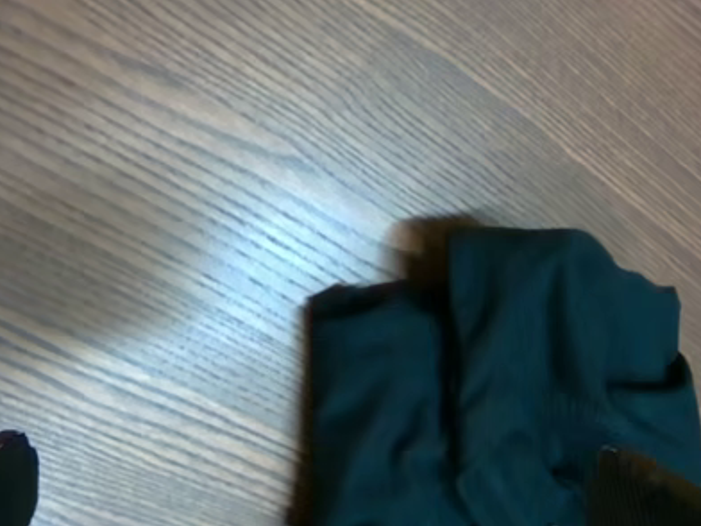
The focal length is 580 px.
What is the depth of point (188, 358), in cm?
27.1
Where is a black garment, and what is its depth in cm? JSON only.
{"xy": [505, 371], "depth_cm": 26.4}
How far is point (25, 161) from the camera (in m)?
0.24
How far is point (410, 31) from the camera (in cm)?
29.4
